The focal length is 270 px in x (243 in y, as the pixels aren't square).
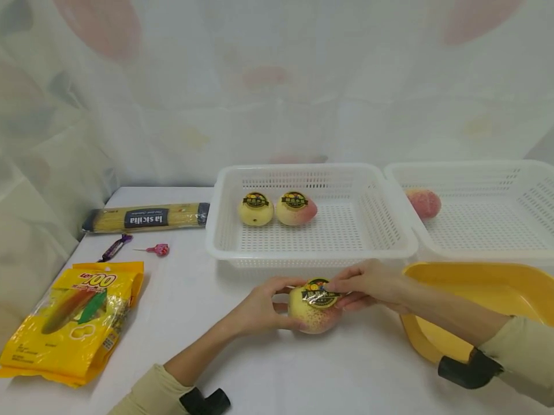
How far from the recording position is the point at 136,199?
4.970 ft

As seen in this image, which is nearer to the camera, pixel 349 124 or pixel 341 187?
pixel 349 124

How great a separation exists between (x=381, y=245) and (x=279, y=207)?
0.21 meters

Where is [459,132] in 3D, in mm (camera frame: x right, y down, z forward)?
(380, -174, 591)

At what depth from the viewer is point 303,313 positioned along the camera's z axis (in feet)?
1.32

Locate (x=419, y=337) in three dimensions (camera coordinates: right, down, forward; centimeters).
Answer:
(21.8, 22.1, 43.1)

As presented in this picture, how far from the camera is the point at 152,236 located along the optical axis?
1.937 feet

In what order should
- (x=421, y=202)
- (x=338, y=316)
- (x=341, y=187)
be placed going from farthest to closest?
1. (x=341, y=187)
2. (x=421, y=202)
3. (x=338, y=316)

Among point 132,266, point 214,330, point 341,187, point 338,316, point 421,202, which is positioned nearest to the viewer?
point 214,330

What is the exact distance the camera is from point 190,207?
607 mm

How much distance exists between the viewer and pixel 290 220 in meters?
0.57

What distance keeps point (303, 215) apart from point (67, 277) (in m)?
0.45

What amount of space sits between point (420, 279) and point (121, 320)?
0.50 m

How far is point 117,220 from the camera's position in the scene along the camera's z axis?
1.903ft

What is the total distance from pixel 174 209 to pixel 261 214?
20.5 cm

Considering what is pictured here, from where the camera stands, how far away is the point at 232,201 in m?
0.61

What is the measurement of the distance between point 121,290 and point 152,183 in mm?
402

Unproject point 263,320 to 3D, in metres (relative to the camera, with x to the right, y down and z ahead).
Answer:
(-0.020, 0.172, 0.372)

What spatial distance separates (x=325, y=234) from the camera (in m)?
0.60

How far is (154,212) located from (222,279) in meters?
0.24

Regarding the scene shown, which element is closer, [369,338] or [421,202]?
[369,338]

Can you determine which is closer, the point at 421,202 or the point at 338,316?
the point at 338,316

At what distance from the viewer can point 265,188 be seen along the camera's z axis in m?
0.64
